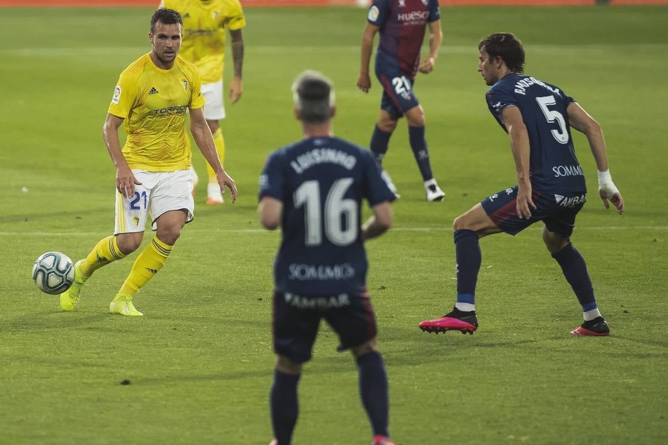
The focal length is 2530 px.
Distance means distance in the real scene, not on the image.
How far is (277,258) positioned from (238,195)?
17.3 meters

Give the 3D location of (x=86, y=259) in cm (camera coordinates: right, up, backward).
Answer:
(-167, -25, -1708)

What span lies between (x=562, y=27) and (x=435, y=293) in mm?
45669

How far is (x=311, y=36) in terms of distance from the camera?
60.1m

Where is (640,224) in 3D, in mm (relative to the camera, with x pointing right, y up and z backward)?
(2925, -20, -24075)

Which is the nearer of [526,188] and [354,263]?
[354,263]

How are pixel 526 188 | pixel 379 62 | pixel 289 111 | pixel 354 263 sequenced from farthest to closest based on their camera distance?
pixel 289 111, pixel 379 62, pixel 526 188, pixel 354 263

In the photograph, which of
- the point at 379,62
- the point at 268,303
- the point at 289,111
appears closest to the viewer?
the point at 268,303

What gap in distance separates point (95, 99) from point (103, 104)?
94 cm

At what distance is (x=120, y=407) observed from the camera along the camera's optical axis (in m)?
12.7

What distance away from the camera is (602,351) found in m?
15.0

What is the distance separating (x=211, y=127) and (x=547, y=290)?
25.2 feet

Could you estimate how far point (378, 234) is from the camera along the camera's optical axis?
10805 mm

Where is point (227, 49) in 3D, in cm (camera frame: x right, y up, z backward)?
(-233, 379, -5518)

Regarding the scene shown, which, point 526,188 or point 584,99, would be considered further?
point 584,99

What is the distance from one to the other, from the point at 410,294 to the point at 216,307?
158cm

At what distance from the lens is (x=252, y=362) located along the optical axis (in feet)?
47.5

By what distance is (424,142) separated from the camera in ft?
86.5

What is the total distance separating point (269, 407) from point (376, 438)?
6.49 ft

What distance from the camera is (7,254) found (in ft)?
68.6

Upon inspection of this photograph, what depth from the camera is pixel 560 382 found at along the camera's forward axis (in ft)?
44.8

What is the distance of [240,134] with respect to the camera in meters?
36.3

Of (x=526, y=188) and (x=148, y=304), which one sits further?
(x=148, y=304)
